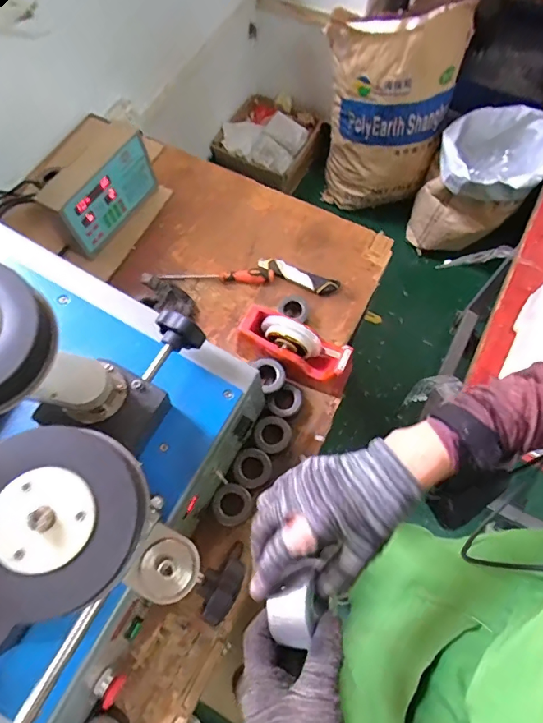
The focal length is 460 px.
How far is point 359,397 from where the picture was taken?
4.906 ft

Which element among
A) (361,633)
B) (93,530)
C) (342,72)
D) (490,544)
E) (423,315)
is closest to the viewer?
(93,530)

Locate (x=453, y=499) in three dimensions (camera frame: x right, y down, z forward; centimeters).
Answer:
(15.1, 11.4, 38.6)

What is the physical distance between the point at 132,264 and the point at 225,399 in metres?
0.441

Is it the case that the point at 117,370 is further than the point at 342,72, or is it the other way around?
the point at 342,72

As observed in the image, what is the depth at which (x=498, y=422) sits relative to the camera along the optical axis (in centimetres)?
37.2

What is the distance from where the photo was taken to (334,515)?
343mm

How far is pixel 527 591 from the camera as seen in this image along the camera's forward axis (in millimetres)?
406

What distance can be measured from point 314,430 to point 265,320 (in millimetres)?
206

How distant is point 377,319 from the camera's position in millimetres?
1581

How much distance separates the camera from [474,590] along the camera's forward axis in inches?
18.02

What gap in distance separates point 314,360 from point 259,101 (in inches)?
53.94

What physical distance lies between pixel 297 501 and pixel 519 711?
0.176 m

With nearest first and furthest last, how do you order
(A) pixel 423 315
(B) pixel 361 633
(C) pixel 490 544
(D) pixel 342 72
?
(C) pixel 490 544, (B) pixel 361 633, (D) pixel 342 72, (A) pixel 423 315

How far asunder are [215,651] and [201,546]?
146 millimetres

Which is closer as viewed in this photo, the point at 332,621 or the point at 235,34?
the point at 332,621

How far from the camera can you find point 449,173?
4.488ft

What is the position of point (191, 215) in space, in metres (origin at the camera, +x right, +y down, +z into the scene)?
(-0.167, -0.306, 0.952)

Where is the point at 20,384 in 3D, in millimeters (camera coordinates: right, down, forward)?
(-224, 21, 414)

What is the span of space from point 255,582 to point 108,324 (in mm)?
412

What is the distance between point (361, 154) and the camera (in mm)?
1504

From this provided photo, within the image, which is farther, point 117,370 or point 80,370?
point 117,370

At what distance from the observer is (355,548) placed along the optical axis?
35.5 centimetres
